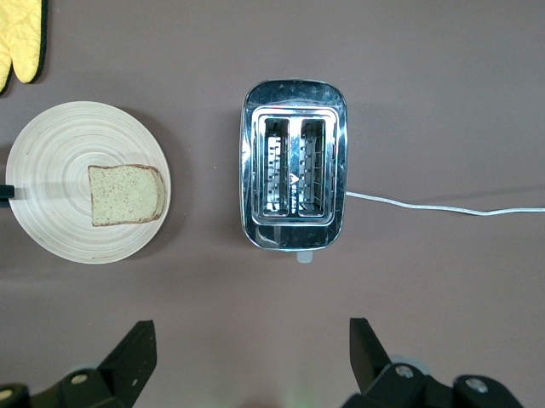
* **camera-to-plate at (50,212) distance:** 63 cm
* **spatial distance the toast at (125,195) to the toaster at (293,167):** 33 cm
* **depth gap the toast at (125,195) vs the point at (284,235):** 13 cm
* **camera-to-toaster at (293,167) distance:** 48 cm
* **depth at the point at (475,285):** 69 cm
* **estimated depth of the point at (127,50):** 62 cm
